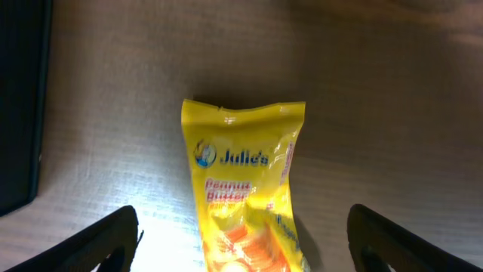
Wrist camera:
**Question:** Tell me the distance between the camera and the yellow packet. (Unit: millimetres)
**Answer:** 122 mm

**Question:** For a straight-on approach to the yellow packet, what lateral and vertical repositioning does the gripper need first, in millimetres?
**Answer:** right 0 mm / up 18 mm

